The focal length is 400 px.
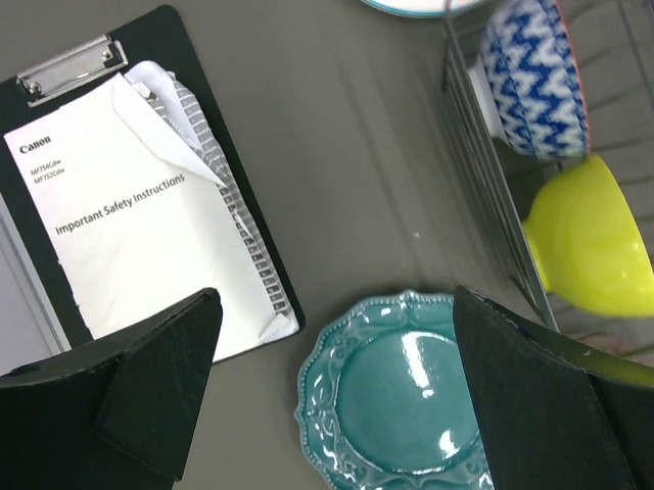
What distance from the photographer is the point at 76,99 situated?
13.66 inches

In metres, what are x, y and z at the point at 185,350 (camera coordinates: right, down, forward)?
(-0.043, 0.031, 0.117)

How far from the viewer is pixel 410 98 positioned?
13.49 inches

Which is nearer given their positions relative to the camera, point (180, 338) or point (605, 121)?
point (180, 338)

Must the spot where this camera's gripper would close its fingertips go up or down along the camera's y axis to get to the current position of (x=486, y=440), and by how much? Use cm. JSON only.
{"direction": "down", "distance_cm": 3.7}

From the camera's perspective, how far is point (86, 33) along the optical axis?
35.0cm

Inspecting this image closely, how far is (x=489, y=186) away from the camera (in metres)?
0.31

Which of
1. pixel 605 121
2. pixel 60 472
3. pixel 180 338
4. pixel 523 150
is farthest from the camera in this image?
pixel 605 121

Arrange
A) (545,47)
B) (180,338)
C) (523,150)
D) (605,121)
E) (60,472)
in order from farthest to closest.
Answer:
(605,121), (523,150), (545,47), (180,338), (60,472)

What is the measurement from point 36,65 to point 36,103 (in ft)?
0.11

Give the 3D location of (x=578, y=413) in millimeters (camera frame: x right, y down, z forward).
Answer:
(43, 30, 69)

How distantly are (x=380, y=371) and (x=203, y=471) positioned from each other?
19.8 cm

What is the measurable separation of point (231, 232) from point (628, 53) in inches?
14.44

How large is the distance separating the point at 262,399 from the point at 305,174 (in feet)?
0.69

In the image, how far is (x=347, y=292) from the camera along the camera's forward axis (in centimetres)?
35.8

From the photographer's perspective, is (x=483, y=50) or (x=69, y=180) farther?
(x=69, y=180)

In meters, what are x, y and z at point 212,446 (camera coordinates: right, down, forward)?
(-0.114, 0.191, 0.376)

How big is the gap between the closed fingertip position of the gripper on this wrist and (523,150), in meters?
0.17

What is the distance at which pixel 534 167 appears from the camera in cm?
34.1

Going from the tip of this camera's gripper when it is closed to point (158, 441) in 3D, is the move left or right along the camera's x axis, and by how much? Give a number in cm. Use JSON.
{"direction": "left", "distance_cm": 4.5}

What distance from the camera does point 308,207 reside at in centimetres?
35.4

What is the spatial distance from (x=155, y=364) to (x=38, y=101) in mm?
369

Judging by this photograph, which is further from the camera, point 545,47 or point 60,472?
point 545,47

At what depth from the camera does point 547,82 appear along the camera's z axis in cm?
21.7

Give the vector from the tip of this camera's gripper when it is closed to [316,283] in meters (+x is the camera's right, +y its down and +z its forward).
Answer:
(-0.015, 0.015, 0.210)

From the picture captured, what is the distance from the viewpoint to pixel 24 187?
1.176 feet

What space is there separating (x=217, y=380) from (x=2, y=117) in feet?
1.00
